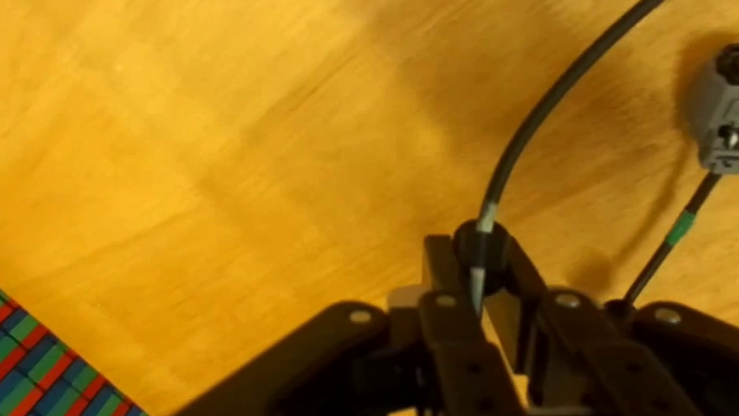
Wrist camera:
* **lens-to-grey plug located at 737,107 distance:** 0.186 meters.
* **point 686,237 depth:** 0.227 meters.
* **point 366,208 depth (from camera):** 0.249 meters.
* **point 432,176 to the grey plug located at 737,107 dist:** 0.105 meters.
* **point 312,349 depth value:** 0.108 meters.
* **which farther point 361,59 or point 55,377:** Point 55,377.
